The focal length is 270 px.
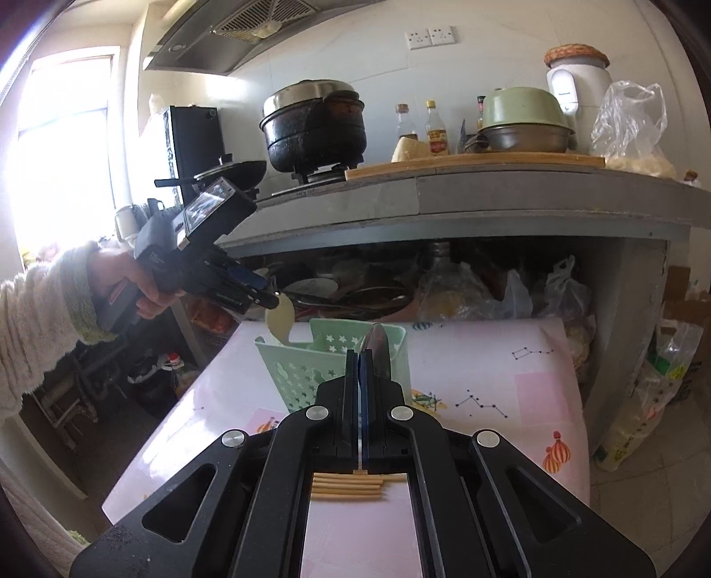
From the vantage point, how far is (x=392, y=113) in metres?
0.81

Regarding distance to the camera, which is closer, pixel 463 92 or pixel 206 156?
pixel 463 92

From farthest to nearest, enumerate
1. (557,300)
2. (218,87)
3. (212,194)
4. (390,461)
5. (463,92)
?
(218,87), (463,92), (557,300), (212,194), (390,461)

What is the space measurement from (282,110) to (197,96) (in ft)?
3.86

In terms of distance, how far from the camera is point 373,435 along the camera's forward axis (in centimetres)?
7.5

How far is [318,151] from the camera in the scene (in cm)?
57.0

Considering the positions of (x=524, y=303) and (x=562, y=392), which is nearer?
(x=562, y=392)

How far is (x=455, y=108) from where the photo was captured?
0.72m

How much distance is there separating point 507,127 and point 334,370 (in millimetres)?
521

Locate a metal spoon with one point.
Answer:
(378,351)

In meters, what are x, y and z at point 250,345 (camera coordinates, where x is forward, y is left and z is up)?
(0.586, 0.260, -0.122)

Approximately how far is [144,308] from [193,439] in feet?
0.83

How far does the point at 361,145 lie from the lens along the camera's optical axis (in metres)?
0.63

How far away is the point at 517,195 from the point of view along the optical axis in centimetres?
32.2

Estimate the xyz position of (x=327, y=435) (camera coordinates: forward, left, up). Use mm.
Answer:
(75, 11, -44)

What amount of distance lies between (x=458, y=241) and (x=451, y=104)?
0.48 metres

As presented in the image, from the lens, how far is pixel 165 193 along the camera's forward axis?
129.3 centimetres

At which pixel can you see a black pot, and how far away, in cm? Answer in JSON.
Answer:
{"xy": [316, 129], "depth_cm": 54.1}

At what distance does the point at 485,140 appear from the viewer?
0.31 meters
